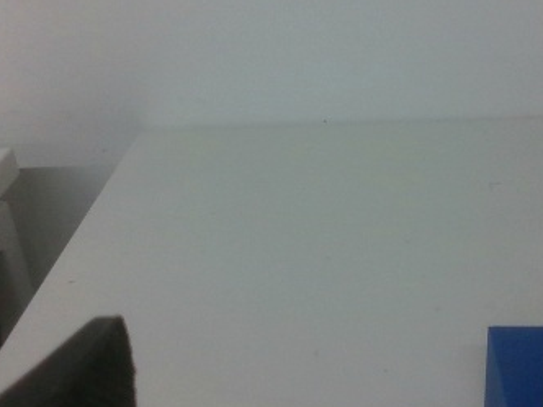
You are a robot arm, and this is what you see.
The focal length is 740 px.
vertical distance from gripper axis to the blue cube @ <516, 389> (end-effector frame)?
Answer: 10.3 cm down
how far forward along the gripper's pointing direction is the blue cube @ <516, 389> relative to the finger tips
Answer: about 12.2 cm
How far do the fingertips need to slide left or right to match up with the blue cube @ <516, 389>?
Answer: 6.7 cm to the right
